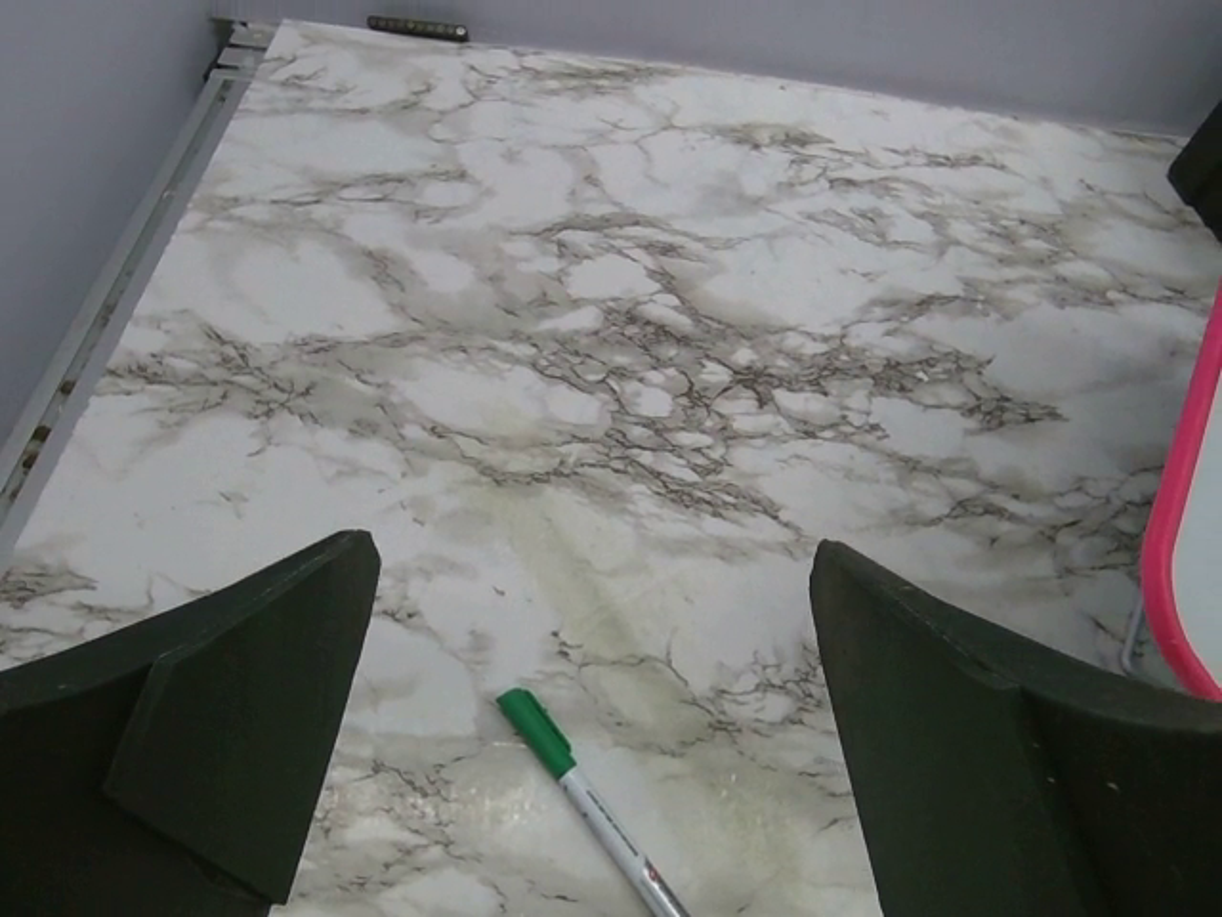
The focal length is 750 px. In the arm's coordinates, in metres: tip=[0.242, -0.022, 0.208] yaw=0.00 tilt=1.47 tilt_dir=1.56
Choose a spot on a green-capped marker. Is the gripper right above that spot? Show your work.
Green-capped marker: at (583, 799)
Spot straight below the gripper: (548, 774)
Offset right in the image ≈ 0.015 m
Offset up in the image ≈ -0.009 m
Image right, in the arm's axes = (cos(yaw), sin(yaw)) = (cos(0.00), sin(0.00)) = (1.000, 0.000)
Image up, in the arm's axes = (-sin(yaw), cos(yaw)) = (0.000, 1.000)
Move = offset right * image right + offset up * image up = 0.015 * (1.000, 0.000) + (-0.009) * (0.000, 1.000) = (0.015, -0.009) m
New position = tip + move = (0.242, -0.022) + (0.015, -0.009) = (0.257, -0.031) m
Distance to move = sqrt(0.015^2 + (-0.009)^2) = 0.017 m
Lined up (within 0.02 m)? 0.017 < 0.02, so yes
